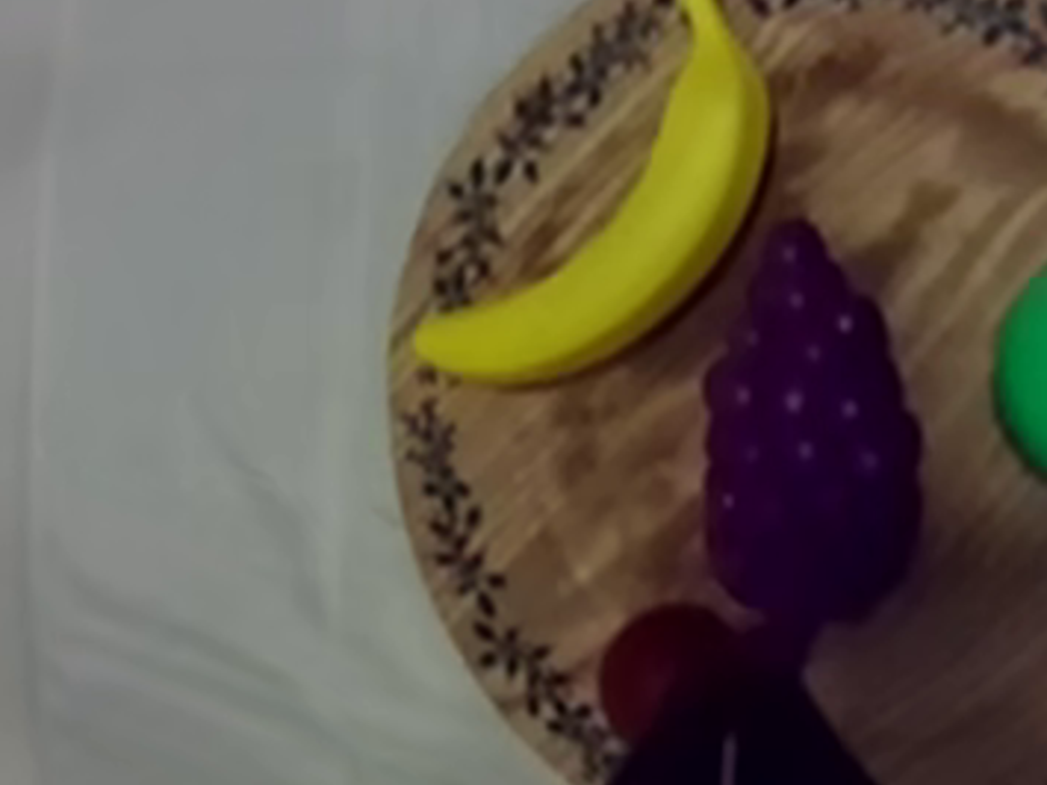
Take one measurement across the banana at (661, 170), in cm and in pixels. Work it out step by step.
Actual span ≈ 13.3 cm
Edge pixels: (500, 382), (749, 57)
Span in pixels = √((749 − 500)² + (382 − 57)²) = 409 px
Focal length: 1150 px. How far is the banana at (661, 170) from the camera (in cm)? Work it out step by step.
Distance from the camera = focal length × actual span / span in pixels = 1150 × 13.3 / 409 = 37.4 cm
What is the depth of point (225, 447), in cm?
46.3
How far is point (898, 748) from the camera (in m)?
0.374
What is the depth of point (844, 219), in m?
0.364
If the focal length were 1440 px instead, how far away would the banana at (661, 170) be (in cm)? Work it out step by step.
Distance from the camera = focal length × actual span / span in pixels = 1440 × 13.3 / 409 = 46.8 cm
